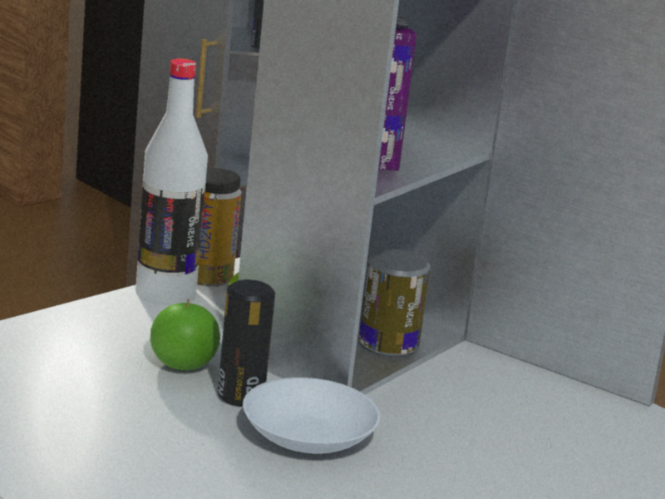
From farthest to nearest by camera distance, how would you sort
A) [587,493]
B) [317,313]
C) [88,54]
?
[88,54], [317,313], [587,493]

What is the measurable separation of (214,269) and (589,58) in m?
0.558

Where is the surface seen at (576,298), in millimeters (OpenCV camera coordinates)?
(287, 58, 2006)

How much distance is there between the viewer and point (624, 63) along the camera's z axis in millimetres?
1893

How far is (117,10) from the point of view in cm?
427.4

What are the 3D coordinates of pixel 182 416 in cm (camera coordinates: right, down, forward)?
(-16.3, 18.1, 185.3)

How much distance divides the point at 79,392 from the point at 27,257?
2.215 m

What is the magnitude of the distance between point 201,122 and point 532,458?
5.924ft

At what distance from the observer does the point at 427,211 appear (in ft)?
6.848

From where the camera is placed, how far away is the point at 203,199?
6.858ft

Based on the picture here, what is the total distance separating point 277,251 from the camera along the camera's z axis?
191.8 cm

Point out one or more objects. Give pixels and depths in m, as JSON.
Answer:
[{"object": "can", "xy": [394, 302], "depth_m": 1.996}, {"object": "bowl", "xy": [311, 414], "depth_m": 1.877}]

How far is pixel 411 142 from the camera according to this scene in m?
2.013

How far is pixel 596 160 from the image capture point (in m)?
1.943

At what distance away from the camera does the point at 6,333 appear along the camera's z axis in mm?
1991

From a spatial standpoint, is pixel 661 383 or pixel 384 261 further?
pixel 661 383

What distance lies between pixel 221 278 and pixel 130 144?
2227 millimetres

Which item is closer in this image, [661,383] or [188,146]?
[188,146]
